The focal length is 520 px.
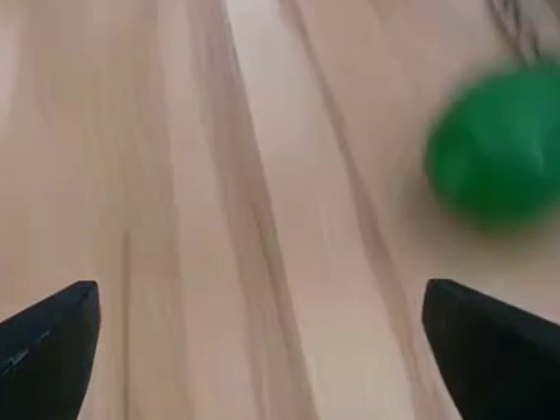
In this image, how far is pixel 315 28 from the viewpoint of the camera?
0.330 metres

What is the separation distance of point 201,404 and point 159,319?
4.0 centimetres

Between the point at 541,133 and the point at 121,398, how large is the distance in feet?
0.628

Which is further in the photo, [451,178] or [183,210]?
[183,210]

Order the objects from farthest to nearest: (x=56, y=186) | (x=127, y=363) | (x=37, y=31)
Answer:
(x=37, y=31) > (x=56, y=186) > (x=127, y=363)

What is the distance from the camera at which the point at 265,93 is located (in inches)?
11.64

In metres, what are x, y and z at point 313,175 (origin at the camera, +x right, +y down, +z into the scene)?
(0.016, -0.017, 0.263)

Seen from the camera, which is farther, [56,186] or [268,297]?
[56,186]

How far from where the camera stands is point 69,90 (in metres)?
0.294

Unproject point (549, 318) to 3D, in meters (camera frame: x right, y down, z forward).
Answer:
(0.107, 0.044, 0.224)

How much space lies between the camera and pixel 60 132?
0.275m

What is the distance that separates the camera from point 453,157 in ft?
0.711

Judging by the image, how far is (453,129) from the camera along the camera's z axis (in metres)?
0.219

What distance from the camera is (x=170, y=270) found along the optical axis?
0.754 ft

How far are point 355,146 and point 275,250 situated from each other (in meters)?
0.075

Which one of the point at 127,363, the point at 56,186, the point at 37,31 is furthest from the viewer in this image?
the point at 37,31

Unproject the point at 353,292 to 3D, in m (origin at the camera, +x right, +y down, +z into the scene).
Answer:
(0.030, 0.035, 0.227)

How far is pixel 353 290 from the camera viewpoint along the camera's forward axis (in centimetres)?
22.7

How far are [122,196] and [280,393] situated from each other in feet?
0.398

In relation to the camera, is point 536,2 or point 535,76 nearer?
point 535,76

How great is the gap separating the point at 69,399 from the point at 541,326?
0.078 m

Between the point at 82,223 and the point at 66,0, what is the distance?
0.193 metres

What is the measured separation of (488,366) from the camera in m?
0.090
